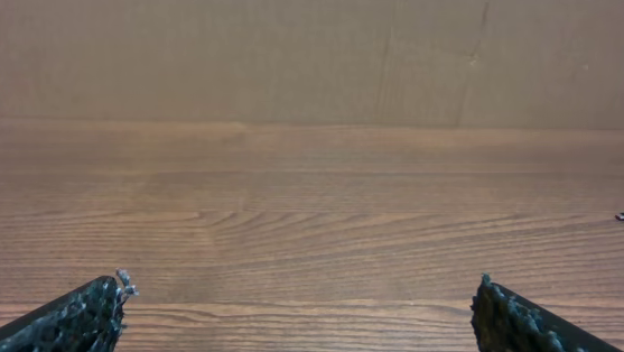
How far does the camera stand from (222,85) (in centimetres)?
59.0

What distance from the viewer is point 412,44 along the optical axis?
0.576m

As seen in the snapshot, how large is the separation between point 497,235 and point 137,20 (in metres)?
0.566

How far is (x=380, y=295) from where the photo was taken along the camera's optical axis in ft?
1.029

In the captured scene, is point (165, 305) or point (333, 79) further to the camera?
point (333, 79)

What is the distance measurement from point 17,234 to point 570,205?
2.013ft

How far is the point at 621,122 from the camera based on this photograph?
2.182ft

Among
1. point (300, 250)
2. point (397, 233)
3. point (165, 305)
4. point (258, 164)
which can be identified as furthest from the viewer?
point (258, 164)

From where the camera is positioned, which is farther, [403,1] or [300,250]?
[403,1]

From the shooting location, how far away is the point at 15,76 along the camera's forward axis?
562 mm

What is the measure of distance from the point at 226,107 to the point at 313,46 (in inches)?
6.86

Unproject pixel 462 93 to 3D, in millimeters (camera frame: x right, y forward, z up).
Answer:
(256, 622, 140)

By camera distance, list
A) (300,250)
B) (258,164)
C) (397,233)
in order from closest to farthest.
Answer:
(300,250) → (397,233) → (258,164)

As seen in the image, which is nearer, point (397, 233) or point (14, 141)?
point (397, 233)

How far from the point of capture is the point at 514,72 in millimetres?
607

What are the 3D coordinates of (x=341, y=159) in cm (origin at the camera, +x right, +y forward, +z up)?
(4.1, 51.8, 2.3)

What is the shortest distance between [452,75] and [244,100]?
13.67 inches

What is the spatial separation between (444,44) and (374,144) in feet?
0.645

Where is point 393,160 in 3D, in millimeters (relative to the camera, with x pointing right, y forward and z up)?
(117, 522, 22)

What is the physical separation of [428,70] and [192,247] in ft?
1.520

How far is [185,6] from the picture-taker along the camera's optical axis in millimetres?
527

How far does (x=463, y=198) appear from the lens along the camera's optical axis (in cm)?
44.6

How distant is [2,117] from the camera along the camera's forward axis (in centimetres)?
59.0
